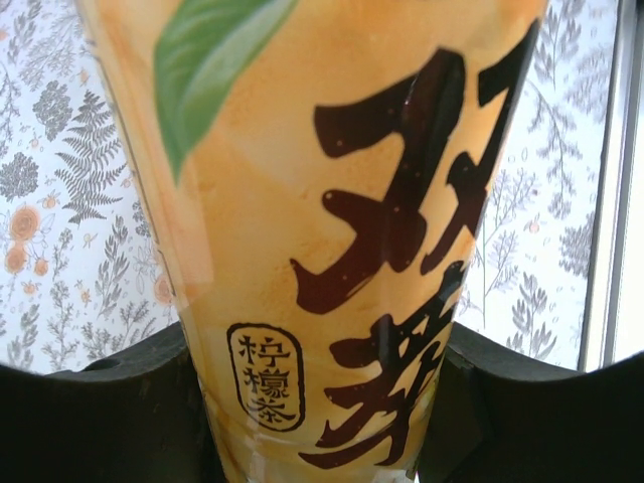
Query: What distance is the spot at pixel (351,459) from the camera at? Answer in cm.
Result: 8.3 cm
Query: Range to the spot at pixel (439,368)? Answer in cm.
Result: 8.4 cm
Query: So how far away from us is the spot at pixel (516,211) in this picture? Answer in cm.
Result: 33.4 cm
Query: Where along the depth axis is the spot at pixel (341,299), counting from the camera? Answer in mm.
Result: 61 mm
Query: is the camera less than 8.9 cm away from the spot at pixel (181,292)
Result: Yes
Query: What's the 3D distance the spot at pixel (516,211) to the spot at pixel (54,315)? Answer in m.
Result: 0.476 m
